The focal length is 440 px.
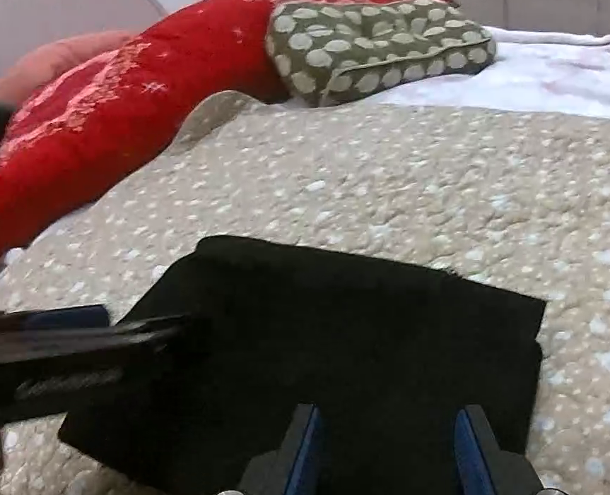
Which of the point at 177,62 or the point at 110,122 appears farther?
the point at 177,62

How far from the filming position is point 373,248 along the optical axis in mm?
316

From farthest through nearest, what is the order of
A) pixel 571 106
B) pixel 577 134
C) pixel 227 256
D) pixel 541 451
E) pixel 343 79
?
1. pixel 343 79
2. pixel 571 106
3. pixel 577 134
4. pixel 227 256
5. pixel 541 451

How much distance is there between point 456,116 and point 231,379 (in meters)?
0.452

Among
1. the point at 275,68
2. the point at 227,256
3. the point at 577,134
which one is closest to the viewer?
the point at 227,256

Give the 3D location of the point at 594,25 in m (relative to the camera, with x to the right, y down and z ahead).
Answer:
(1.176, -1.031, 1.412)

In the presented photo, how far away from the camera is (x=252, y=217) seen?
15.39 inches

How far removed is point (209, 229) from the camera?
399 mm

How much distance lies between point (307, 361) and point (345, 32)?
2.073 ft

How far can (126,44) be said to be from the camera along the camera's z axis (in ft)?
2.267

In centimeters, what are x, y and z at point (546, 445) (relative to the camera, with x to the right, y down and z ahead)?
(10.6, 8.7, 15.7)

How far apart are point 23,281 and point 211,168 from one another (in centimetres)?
26.4

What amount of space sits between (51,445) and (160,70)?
56.9 cm

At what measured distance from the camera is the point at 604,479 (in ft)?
0.435

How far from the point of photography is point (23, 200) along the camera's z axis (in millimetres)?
488

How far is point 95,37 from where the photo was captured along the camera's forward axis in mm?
1033

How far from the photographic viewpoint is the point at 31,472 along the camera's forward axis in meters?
0.209

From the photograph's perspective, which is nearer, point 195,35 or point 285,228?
point 285,228

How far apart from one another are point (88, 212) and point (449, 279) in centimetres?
48.5

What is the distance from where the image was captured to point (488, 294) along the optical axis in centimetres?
18.2

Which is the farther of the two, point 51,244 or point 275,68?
point 275,68

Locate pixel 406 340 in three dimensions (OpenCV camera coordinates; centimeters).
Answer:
(4.2, 3.8, 17.4)

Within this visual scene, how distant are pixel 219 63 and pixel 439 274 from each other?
591 mm
